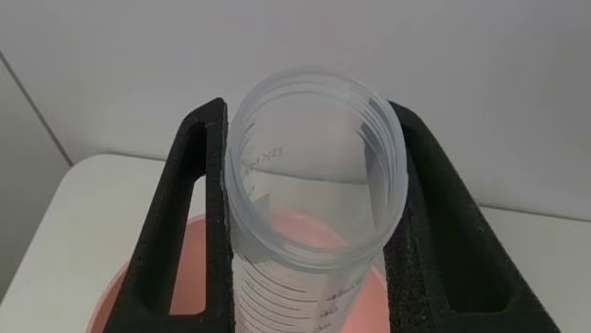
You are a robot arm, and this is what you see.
Figure out the depth difference between pixel (72, 297) and the closer pixel (586, 35)
[centimetres] Round it. roughly 12 cm
How far does pixel (178, 28) lie from the point of view of this shot in centimetres? Round it. roughly 32 cm
Which one is less deep in the scene, pixel (547, 202) or pixel (98, 330)? pixel (98, 330)
Find the depth of pixel (49, 253). [centimetres] Round it. roughly 41 cm
What distance separates pixel (572, 96) from the camera in centimetres? Round it. roughly 30 cm
